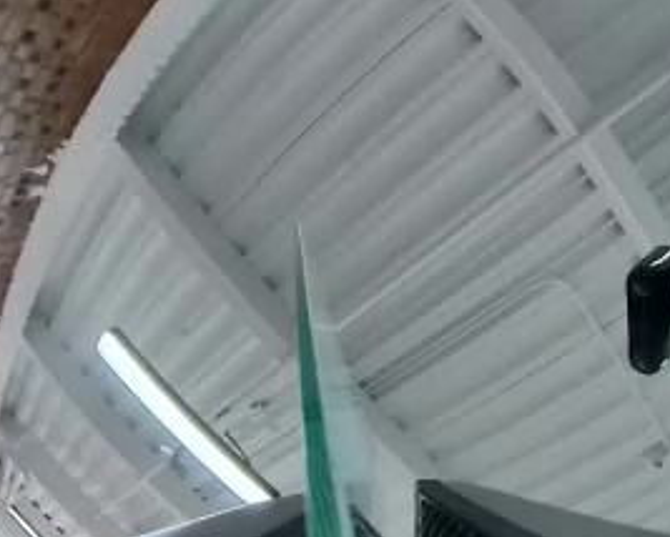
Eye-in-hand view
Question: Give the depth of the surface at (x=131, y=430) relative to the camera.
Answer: 8.0 feet.

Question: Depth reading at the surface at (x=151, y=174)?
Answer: 5.7 feet.

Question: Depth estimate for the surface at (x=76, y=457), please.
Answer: 8.6 feet.

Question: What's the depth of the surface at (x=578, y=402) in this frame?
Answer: 5.0 feet.

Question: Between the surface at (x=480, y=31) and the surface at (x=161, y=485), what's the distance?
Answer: 10.5 feet.

